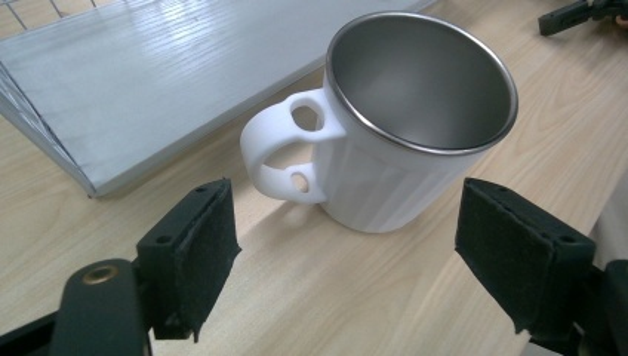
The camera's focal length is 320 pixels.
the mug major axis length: 12.1 cm
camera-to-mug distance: 13.5 cm
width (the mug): 7.6 cm
